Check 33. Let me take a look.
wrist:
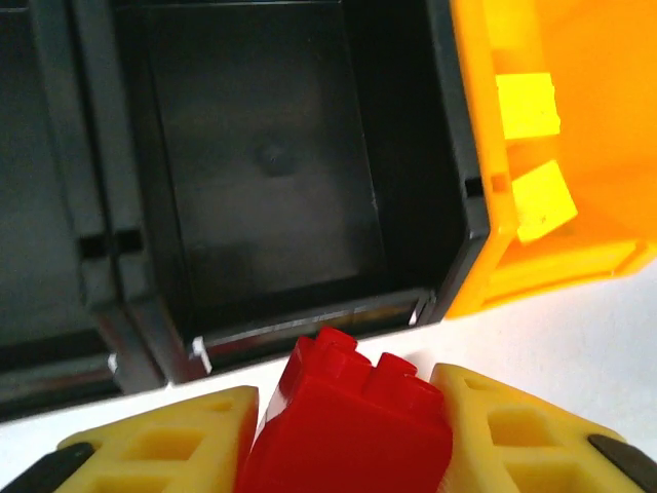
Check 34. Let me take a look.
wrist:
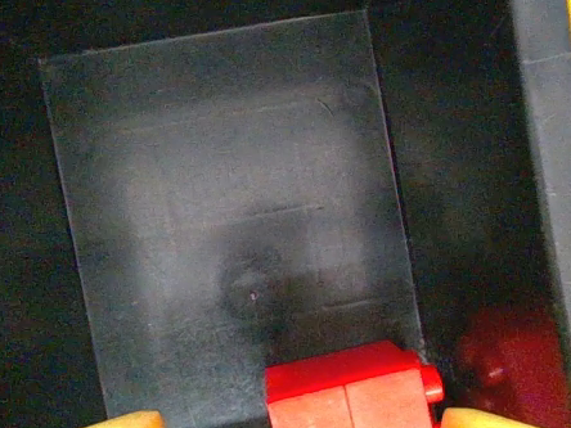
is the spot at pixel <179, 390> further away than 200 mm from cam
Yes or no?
No

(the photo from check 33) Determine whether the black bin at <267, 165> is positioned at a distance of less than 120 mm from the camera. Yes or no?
No

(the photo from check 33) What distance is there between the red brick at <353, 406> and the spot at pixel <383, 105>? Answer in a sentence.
The direct distance between the red brick at <353, 406> and the spot at pixel <383, 105> works out to 152 mm.

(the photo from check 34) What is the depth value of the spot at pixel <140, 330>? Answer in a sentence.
The estimated depth of the spot at pixel <140, 330> from the camera is 148 mm.

